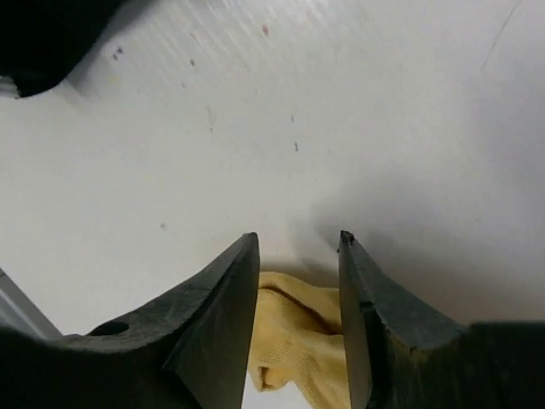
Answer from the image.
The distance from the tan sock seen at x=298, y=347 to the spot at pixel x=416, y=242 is 6 cm.
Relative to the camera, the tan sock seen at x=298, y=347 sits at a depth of 18 cm.
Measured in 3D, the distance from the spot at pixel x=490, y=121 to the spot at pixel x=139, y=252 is 17 cm.
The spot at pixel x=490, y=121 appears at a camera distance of 12 cm.
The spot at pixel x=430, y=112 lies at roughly 13 cm from the camera.
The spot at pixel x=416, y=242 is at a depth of 15 cm.
